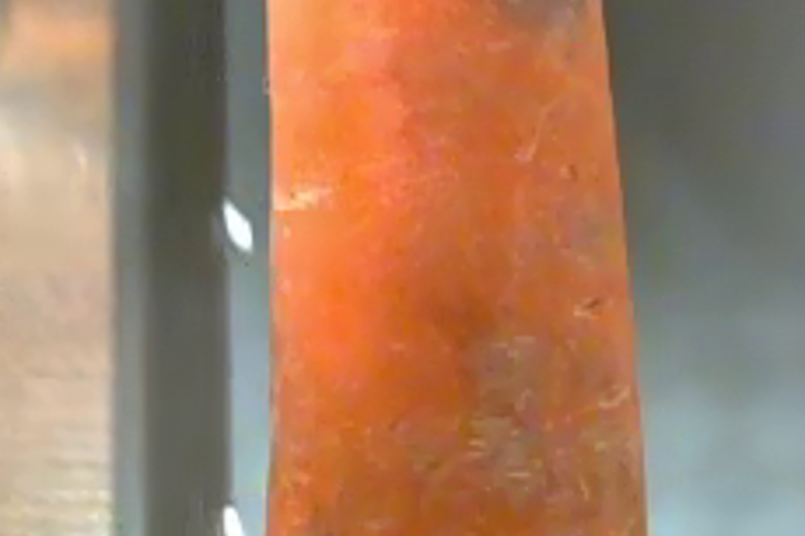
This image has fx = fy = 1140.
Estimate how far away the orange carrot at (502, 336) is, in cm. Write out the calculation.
Actual size: about 2.8 cm
Edges: (274, 336), (631, 336)
Apparent size = 631 - 274 = 357 px
Depth = focal length * actual size / apparent size = 1140 * 2.8 / 357 = 8.9 cm
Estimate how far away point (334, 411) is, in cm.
8.5
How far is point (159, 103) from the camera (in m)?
0.184
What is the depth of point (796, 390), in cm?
18.8
